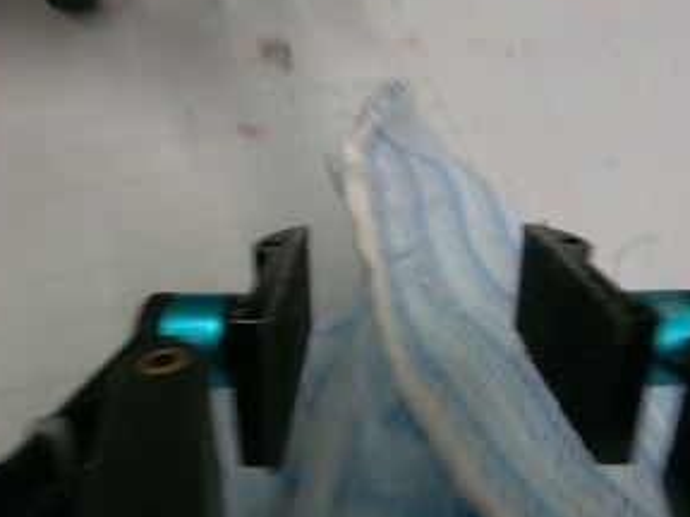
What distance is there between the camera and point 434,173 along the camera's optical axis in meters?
0.228

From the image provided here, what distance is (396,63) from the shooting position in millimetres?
266

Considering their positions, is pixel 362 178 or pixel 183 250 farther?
pixel 362 178

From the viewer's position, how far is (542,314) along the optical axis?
3.77 inches

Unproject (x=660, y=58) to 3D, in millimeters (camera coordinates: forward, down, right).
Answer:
(289, -115, 181)

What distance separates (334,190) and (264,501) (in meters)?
0.121

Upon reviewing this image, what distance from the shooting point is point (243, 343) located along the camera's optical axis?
74 mm

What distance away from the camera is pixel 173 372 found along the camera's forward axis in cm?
6.5

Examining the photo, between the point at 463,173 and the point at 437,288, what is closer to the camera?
the point at 437,288

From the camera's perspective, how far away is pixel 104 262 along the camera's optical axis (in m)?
0.195

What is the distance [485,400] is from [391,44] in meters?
0.192

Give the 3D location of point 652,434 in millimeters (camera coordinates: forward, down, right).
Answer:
(174, 60, 105)

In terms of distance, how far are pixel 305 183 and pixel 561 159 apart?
0.122 m

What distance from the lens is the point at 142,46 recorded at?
25.7 cm

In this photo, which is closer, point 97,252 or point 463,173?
point 97,252

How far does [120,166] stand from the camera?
0.218 meters

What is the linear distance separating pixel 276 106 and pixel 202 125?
0.115 feet

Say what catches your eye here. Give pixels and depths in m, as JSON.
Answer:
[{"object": "cloth", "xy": [442, 321], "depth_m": 0.189}]
